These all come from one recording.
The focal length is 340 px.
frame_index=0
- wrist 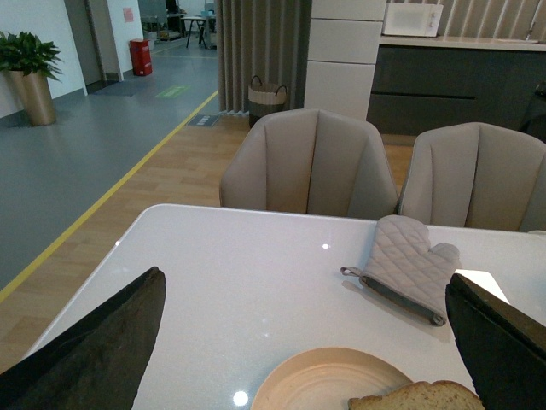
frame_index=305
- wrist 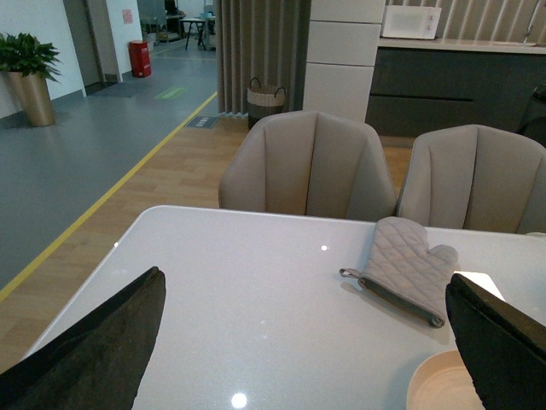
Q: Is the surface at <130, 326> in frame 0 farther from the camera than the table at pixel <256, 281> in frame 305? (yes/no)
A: No
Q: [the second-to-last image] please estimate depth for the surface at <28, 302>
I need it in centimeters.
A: 146 cm
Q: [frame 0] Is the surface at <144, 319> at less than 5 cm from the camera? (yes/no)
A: No
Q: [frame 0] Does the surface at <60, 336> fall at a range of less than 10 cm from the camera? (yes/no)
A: Yes
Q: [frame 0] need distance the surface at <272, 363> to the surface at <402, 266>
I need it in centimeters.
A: 28 cm
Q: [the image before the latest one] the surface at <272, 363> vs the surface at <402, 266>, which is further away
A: The surface at <402, 266>
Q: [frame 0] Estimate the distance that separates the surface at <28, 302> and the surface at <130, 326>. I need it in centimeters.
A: 176 cm
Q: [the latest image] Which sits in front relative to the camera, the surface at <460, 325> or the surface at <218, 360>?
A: The surface at <460, 325>
